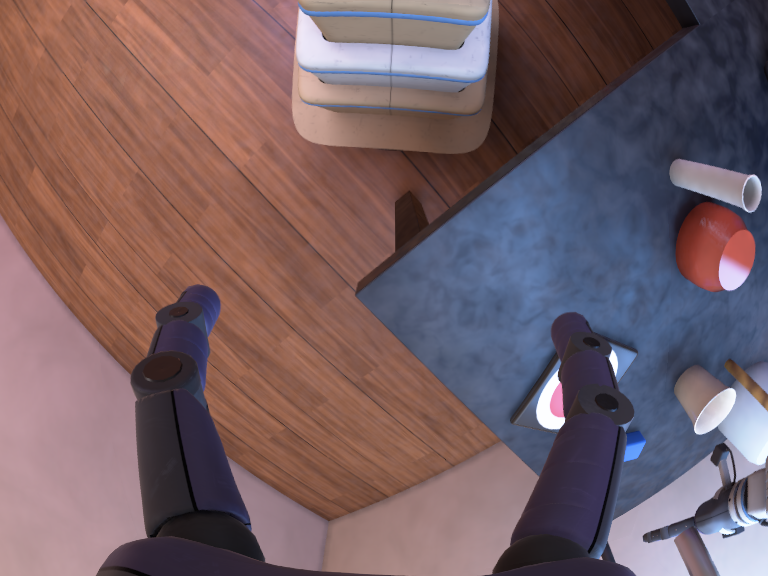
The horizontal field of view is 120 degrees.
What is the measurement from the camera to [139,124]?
1004 millimetres

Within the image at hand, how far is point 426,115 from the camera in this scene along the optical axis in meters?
0.72

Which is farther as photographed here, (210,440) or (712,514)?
(712,514)

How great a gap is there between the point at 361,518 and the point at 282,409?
32.71 inches

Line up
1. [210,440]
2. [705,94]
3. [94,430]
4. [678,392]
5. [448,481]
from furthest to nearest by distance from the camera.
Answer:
[448,481]
[94,430]
[678,392]
[705,94]
[210,440]

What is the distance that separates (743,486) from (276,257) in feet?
4.21

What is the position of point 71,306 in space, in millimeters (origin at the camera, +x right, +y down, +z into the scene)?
(-1520, 90, 1321)

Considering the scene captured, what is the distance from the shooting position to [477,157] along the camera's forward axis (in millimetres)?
1048

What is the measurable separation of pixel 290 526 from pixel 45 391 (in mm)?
1389

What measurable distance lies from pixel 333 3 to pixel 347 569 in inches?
81.39

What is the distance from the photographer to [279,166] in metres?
1.07

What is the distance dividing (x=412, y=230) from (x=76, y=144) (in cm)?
140.8

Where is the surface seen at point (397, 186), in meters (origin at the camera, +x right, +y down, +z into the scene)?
(0.042, -0.312, 1.095)

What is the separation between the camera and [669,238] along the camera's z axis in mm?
384

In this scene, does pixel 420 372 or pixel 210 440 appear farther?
pixel 420 372

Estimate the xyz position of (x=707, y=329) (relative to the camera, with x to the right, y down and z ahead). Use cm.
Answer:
(54.0, 6.9, 43.9)

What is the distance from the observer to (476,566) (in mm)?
1085

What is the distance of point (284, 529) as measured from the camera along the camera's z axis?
62.54 inches

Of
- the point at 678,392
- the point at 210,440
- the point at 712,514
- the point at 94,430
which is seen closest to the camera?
the point at 210,440

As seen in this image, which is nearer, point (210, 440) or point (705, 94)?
point (210, 440)

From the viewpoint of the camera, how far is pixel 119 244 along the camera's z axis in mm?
1190

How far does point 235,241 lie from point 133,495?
1.15 m

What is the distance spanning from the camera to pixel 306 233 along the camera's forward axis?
1163mm
